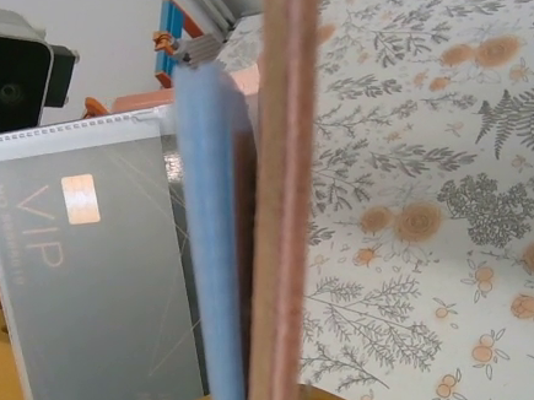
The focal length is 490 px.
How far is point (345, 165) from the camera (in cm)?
50.8
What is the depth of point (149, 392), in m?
0.121
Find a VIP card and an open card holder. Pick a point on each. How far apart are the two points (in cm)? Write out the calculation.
VIP card: pixel (81, 298), depth ≈ 11.7 cm
Open card holder: pixel (285, 188), depth ≈ 4.7 cm
Gap across the image ≈ 5.1 cm
Depth gap = 11.7 - 4.7 = 7.0 cm
Total distance = √(gap across the image² + depth gap²) = √(5.1² + 7.0²) = 8.7 cm
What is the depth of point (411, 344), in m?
0.369
